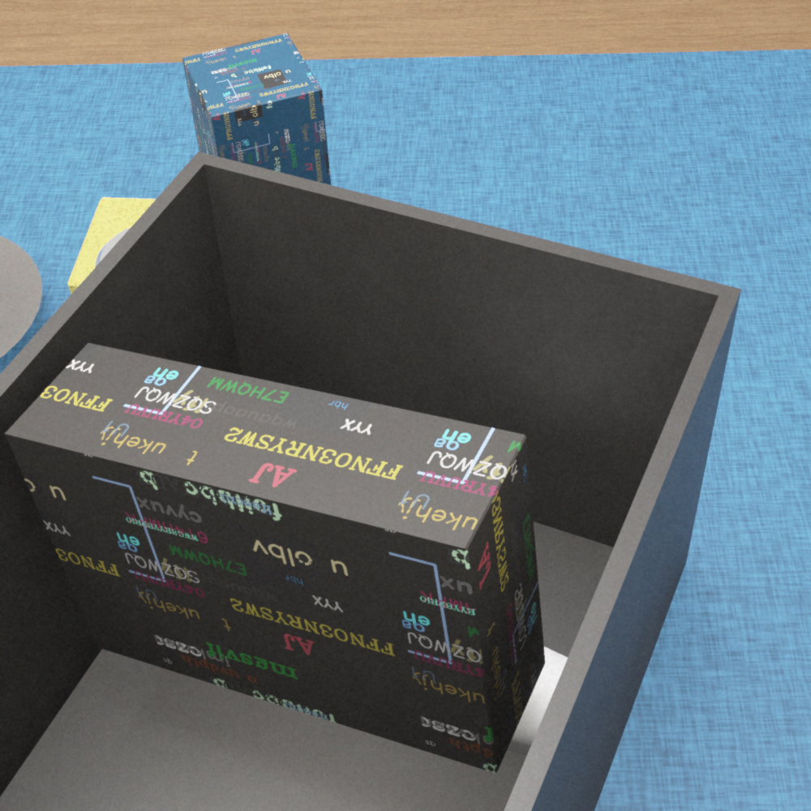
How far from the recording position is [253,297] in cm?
78.0

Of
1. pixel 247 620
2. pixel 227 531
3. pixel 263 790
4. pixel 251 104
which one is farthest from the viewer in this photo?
pixel 251 104

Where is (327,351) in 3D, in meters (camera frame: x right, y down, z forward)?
(-0.046, -0.032, 0.787)

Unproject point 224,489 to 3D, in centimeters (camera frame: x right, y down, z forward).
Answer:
(-7.5, 3.5, 54.9)

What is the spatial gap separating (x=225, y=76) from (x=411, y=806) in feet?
1.44

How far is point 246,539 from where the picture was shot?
22.32 inches

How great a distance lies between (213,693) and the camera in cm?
74.5

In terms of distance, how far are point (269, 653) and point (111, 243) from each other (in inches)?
13.28

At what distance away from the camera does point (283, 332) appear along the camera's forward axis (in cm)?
79.2

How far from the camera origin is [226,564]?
58.7 centimetres

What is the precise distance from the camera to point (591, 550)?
80.3 cm

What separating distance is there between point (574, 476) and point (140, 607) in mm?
266

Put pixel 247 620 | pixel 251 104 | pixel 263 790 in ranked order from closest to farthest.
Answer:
pixel 247 620, pixel 263 790, pixel 251 104

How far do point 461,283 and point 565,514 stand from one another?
0.18 meters

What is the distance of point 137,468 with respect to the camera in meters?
0.57

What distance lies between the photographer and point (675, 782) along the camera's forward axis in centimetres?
70.2

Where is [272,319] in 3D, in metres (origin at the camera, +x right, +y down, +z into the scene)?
(-0.079, -0.051, 0.788)

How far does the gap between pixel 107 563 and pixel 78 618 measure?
115 millimetres

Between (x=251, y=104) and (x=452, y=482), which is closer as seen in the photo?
(x=452, y=482)

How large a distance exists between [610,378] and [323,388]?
0.19 meters

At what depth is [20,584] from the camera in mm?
666

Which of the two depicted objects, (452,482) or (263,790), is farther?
(263,790)
